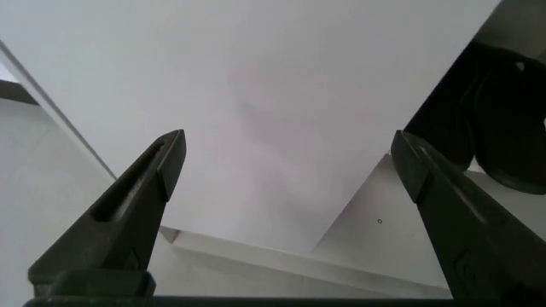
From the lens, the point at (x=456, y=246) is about 8.3 cm away.
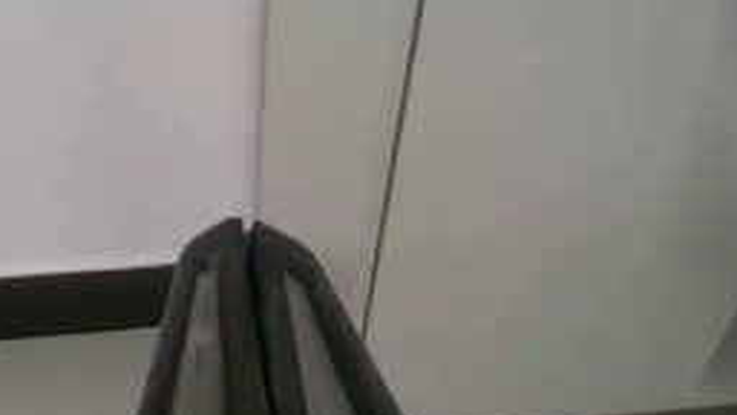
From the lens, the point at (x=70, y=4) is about 58.7 cm away.
